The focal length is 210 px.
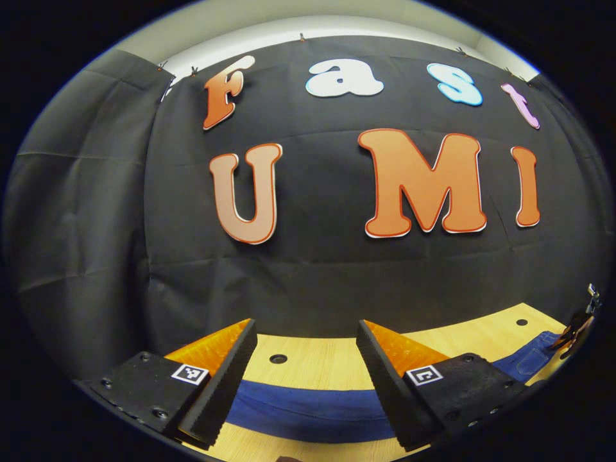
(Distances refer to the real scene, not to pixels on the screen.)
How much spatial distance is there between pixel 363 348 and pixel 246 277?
1.925 feet

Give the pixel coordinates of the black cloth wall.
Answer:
[90, 224]

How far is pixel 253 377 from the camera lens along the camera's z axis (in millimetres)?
432

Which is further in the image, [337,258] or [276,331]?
[276,331]

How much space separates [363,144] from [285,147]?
0.695 ft

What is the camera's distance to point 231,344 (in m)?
0.103

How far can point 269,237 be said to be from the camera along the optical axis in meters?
0.583

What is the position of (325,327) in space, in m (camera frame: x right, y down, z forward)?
(0.059, 0.367, 0.617)

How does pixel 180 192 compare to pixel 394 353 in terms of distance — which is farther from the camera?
pixel 180 192

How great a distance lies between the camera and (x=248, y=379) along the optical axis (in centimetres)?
41.9

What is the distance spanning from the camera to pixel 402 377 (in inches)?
2.57

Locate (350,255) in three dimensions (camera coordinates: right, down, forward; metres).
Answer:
(0.115, 0.075, 0.539)

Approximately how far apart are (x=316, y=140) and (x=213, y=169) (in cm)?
35.6

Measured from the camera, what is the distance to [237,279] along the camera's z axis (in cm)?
65.7

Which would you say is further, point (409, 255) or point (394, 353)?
point (409, 255)

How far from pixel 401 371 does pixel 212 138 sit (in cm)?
78.4

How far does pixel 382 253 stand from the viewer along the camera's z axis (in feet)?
1.703

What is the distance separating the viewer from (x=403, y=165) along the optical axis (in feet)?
1.495
